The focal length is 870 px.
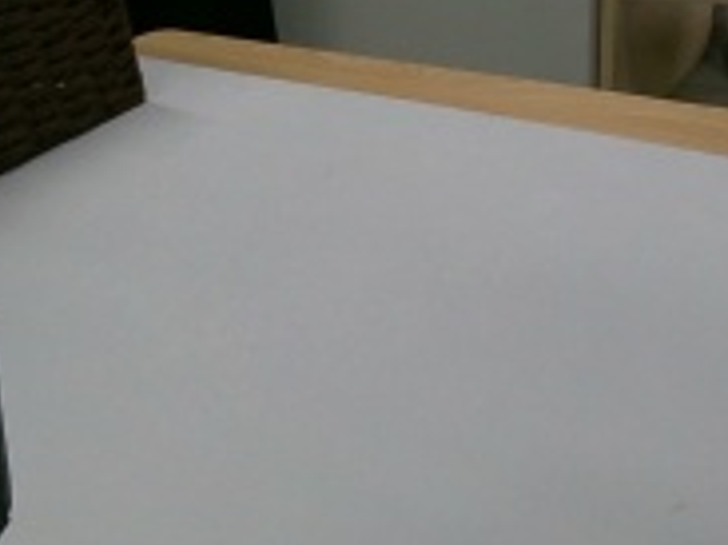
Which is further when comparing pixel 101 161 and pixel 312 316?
pixel 101 161

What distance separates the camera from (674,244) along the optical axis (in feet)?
1.237

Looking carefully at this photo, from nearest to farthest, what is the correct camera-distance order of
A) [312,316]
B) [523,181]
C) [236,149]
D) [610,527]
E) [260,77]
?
[610,527] → [312,316] → [523,181] → [236,149] → [260,77]

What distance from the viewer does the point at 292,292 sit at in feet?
1.251

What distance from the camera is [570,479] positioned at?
0.277 meters

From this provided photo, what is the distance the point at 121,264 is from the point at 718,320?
267 millimetres

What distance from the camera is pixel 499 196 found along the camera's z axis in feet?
1.398

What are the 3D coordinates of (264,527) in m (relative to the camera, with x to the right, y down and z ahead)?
(-0.032, 0.082, 0.274)

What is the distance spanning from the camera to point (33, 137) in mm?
525

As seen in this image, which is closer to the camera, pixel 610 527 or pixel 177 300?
pixel 610 527

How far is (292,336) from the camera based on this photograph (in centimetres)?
35.4

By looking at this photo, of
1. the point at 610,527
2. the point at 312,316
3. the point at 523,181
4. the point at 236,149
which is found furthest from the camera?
the point at 236,149

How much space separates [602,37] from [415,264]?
1.299 meters

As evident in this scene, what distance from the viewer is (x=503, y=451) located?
0.951 feet

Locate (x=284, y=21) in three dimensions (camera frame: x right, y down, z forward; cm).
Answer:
(-17.5, -54.8, 190.3)

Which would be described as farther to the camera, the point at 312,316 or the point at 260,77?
the point at 260,77

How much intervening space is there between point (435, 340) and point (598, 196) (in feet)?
0.417

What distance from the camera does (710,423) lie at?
11.39 inches

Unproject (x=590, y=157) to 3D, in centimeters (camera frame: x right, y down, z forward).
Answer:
(11.6, -5.9, 45.0)

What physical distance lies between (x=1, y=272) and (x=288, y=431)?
19.8cm

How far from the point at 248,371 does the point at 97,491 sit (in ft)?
0.244

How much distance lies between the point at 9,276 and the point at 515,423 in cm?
26.1

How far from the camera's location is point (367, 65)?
2.066ft
